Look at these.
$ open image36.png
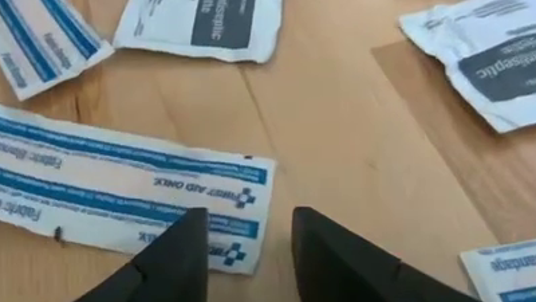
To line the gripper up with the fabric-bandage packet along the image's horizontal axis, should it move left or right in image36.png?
left
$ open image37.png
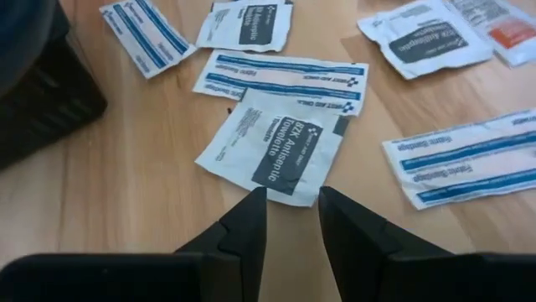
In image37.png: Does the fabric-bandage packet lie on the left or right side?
right
